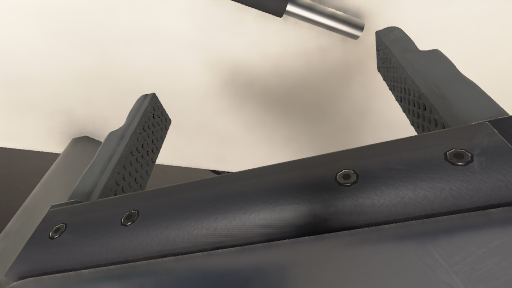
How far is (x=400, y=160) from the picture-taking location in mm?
61

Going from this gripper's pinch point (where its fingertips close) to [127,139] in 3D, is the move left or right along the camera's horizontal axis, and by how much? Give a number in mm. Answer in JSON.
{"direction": "left", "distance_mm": 57}

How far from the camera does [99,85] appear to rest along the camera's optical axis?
11.58 inches

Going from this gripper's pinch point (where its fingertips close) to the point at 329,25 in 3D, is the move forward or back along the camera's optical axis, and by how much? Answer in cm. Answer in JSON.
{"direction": "forward", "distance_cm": 8.6}

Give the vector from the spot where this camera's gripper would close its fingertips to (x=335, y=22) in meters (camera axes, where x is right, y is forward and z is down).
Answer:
(0.059, 0.085, -0.064)

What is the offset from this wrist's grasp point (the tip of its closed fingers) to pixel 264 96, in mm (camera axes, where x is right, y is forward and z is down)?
(5, 147, -15)

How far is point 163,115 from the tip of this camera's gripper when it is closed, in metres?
0.055

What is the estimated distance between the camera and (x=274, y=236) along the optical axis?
5.7cm

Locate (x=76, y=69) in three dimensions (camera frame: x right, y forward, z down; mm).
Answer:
(-168, 284, -70)

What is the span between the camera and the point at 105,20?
0.254m

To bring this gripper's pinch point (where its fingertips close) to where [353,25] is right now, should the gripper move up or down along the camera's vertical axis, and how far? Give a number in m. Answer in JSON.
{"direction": "up", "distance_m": 0.062}

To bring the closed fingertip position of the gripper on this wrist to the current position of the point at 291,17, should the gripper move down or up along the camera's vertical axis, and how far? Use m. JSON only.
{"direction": "up", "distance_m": 0.069}

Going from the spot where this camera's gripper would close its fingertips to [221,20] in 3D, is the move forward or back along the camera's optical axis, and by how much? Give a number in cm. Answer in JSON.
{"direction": "forward", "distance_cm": 10.0}

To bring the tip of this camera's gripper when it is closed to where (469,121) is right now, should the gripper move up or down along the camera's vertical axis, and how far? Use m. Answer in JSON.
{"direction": "down", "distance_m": 0.026}

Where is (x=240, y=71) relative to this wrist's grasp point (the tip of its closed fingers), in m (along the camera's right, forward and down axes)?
(-0.018, 0.130, -0.036)

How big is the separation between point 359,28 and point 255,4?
0.085m

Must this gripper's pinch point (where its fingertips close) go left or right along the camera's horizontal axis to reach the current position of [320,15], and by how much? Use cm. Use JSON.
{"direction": "right", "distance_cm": 4.7}

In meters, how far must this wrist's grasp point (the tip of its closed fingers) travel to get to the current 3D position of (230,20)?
0.125
